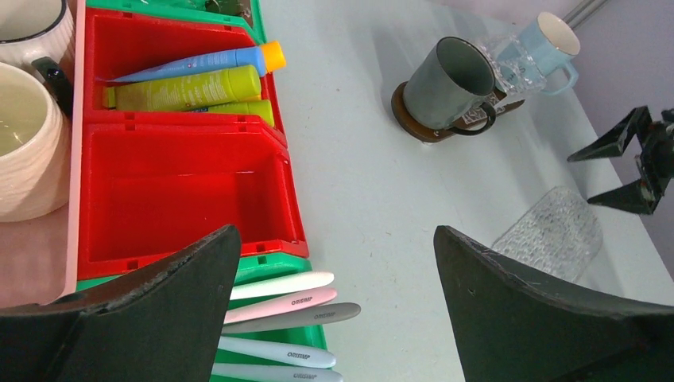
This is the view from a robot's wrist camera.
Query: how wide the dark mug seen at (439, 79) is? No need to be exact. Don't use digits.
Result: Eleven centimetres.
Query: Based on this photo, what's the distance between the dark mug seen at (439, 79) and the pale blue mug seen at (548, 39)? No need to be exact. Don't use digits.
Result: Twenty-two centimetres.
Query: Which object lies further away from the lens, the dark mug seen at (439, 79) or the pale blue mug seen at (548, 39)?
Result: The pale blue mug.
